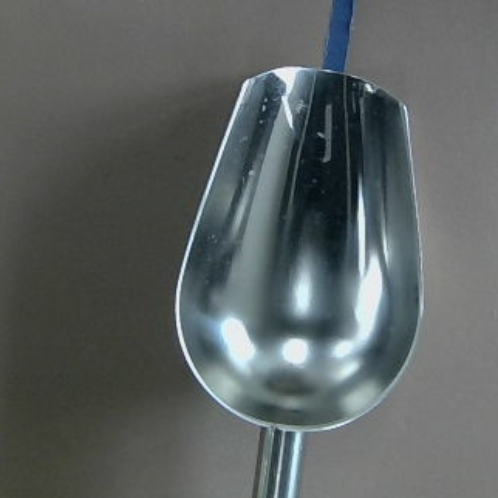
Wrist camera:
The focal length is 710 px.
Tell me how wide the shiny metal scoop @ x=302, y=271 is. Answer in inches. Leave out the unit.
Answer: 3.8
Along its longest axis, how long is the shiny metal scoop @ x=302, y=271 in inches? Leave out the unit.
Answer: 5.8
camera to the shiny metal scoop @ x=302, y=271 distance pls
Answer in inches. Leave out the unit.
Answer: 11.5
